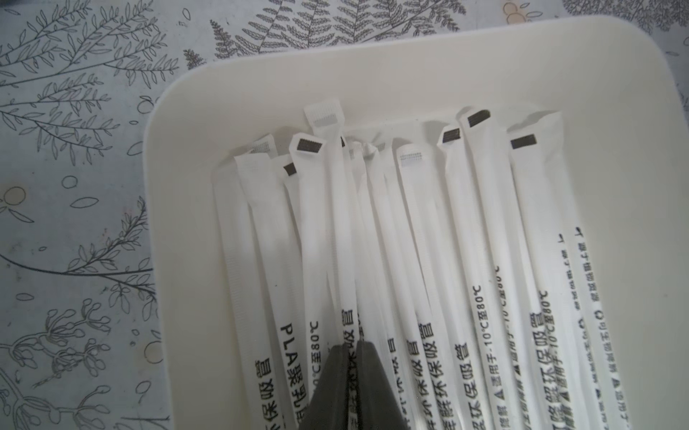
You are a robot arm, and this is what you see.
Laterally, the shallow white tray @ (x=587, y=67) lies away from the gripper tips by 0.101 m to the right.
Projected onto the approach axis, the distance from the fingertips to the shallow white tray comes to 0.056 m.
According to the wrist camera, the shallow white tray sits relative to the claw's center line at 0.095 m up.
